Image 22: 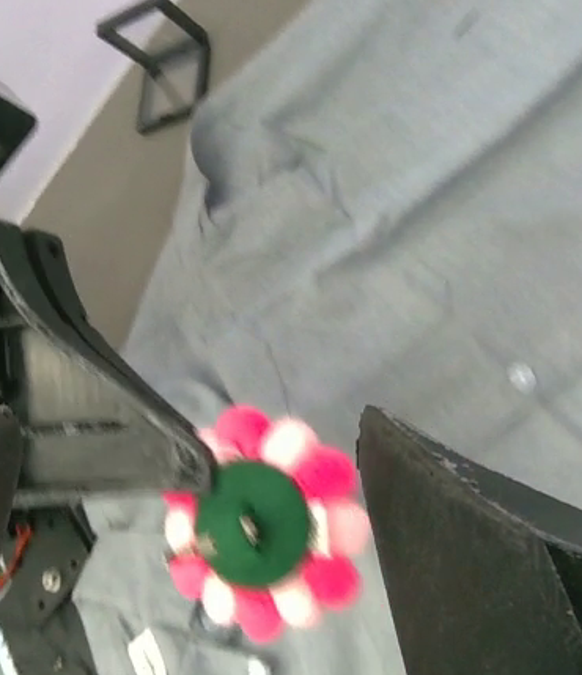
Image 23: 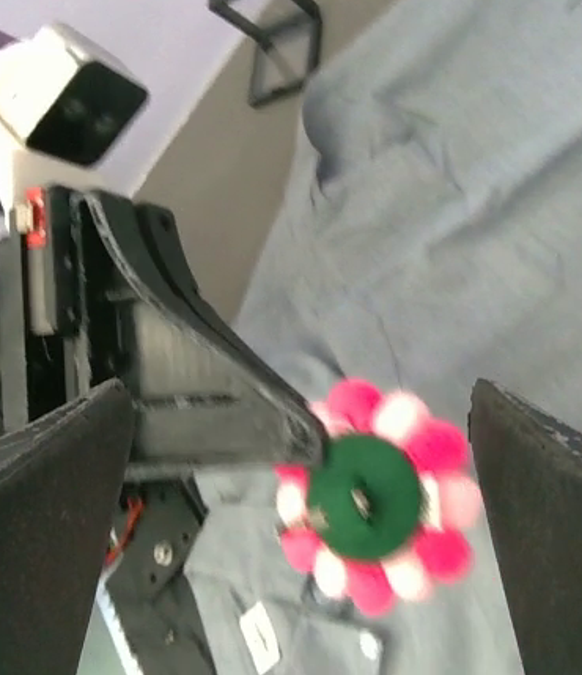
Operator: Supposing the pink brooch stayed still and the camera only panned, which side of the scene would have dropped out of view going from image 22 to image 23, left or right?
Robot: right
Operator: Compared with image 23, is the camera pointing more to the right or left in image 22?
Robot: right
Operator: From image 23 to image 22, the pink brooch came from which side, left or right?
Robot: right
